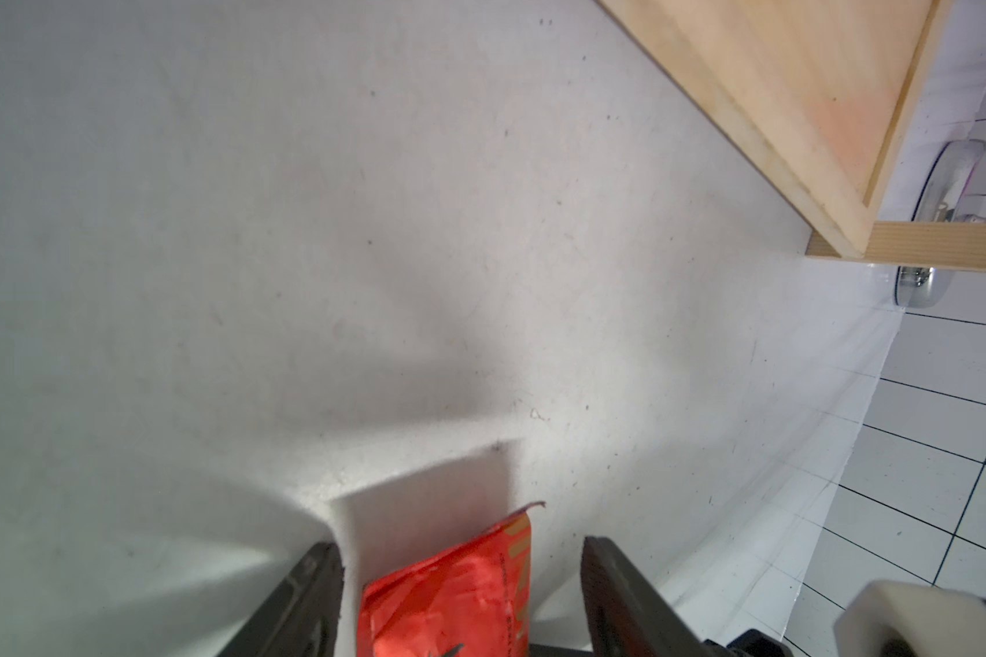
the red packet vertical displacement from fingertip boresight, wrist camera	2.2 centimeters down.
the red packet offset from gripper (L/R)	0.1 centimeters left.
